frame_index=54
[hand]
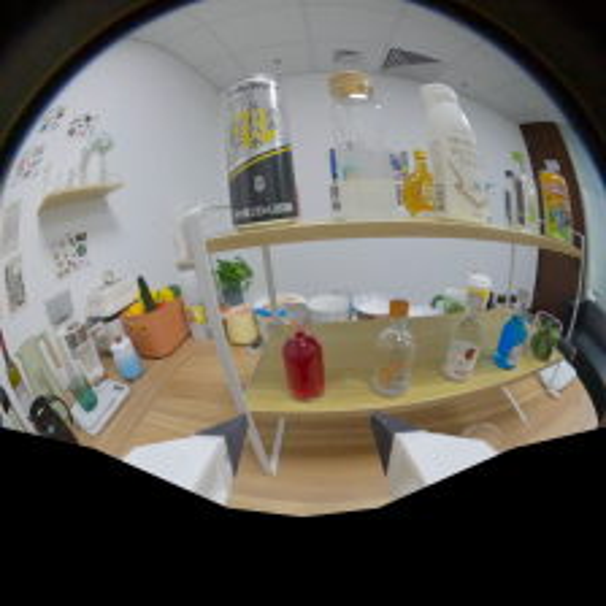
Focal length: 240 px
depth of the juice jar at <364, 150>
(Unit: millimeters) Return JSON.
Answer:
{"result_mm": 144}
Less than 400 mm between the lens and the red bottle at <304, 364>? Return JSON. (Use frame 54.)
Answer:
{"result": true}
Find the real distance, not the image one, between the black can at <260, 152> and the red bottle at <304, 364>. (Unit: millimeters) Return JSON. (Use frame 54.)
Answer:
{"result_mm": 179}
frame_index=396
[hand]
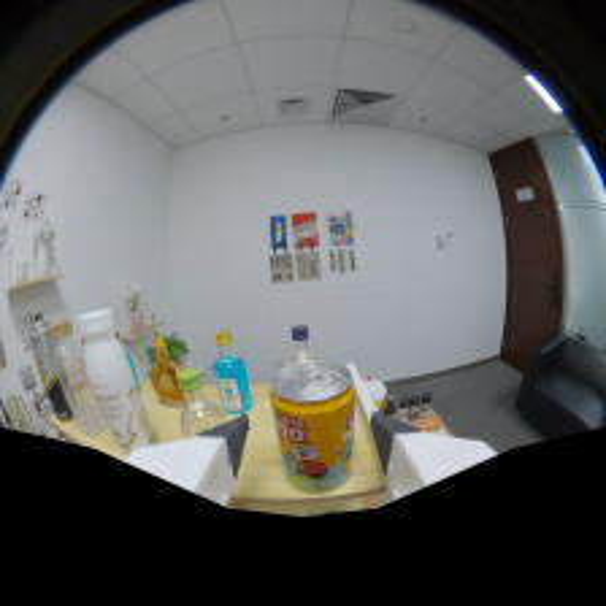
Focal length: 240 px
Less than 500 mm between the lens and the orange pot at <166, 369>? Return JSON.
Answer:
{"result": true}
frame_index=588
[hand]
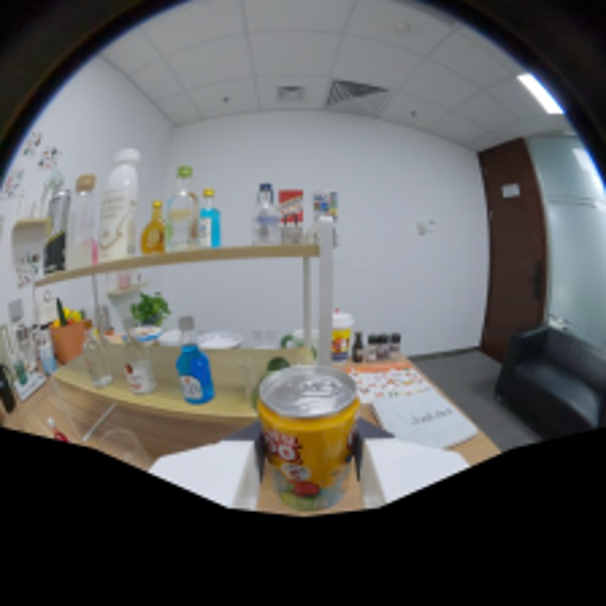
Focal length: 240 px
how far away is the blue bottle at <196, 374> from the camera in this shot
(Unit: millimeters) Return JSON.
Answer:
{"result_mm": 228}
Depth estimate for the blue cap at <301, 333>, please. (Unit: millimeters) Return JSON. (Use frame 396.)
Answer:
{"result_mm": 248}
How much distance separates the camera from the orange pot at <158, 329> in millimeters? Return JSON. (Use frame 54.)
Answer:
{"result_mm": 571}
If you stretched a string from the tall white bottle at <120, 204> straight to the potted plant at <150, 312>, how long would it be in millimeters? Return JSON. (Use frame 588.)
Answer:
{"result_mm": 1372}
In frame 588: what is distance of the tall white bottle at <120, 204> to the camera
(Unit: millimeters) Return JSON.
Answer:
{"result_mm": 189}
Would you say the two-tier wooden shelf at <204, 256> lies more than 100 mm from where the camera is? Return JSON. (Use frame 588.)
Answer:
{"result": true}
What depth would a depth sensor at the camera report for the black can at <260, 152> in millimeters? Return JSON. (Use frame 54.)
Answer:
{"result_mm": 145}
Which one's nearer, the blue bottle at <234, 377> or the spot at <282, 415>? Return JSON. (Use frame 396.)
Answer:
{"result": "spot at <282, 415>"}
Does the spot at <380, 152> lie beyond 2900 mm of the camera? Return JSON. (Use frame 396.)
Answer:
{"result": false}
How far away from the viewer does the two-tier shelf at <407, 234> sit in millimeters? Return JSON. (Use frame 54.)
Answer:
{"result_mm": 146}
